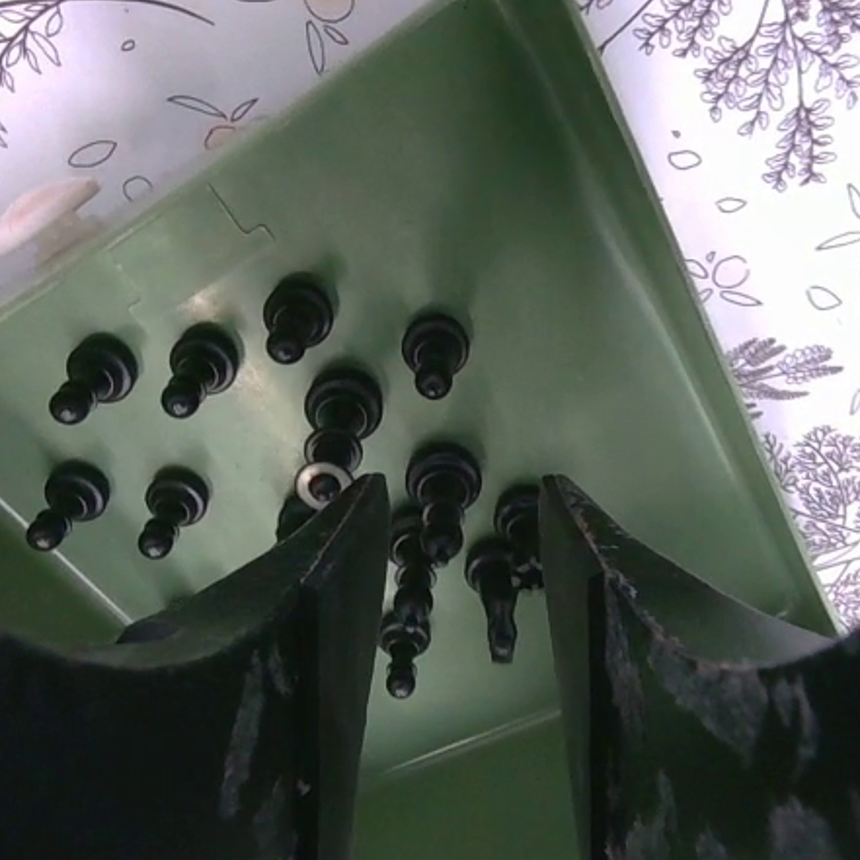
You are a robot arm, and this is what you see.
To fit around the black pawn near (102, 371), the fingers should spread 1.4 cm.
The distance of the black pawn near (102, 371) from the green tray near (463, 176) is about 9.4 cm.
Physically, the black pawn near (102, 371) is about 2.1 cm in length.
